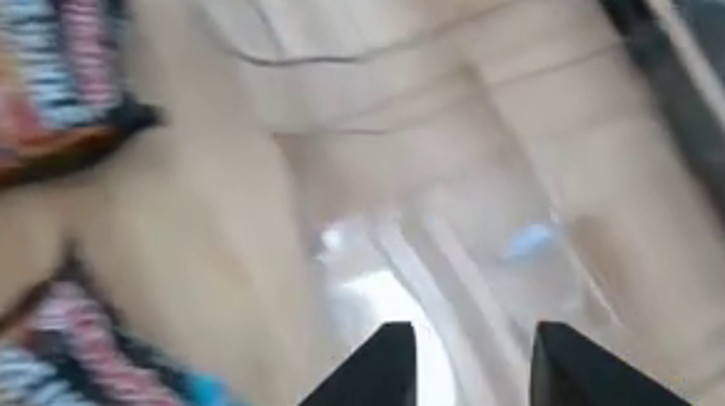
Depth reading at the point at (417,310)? approx. 44.1 centimetres
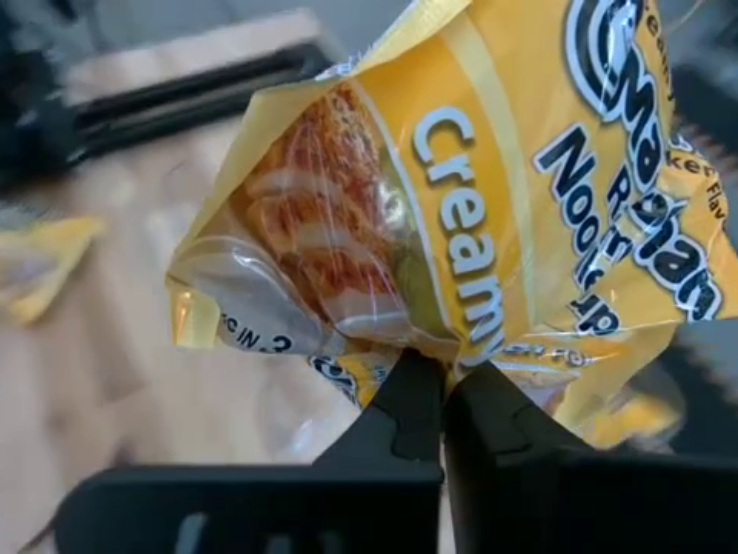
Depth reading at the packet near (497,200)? approx. 8.5 centimetres
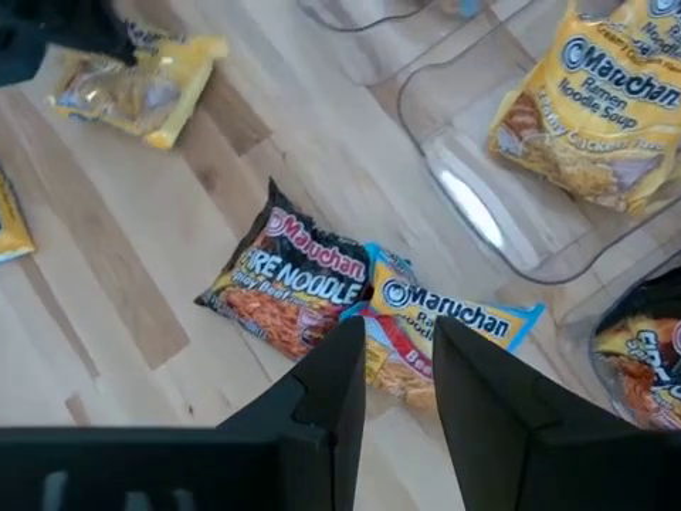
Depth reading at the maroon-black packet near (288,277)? approx. 35.7 centimetres
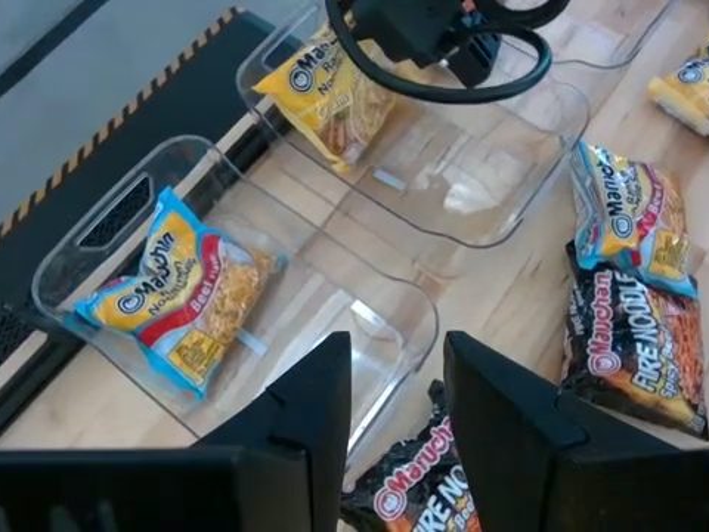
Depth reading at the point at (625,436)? approx. 6.1 centimetres
